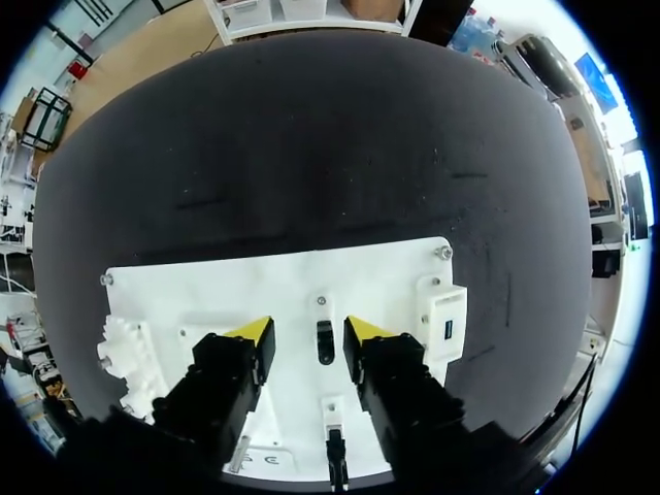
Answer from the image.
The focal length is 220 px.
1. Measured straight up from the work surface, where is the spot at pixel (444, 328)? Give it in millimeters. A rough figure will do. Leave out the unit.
30
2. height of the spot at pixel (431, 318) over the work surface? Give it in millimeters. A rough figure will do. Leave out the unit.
29
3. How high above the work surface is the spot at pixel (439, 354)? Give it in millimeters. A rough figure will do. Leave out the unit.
30
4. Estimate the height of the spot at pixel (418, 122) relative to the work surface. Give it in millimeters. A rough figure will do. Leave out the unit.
0
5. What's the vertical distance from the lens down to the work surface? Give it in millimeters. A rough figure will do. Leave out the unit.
141
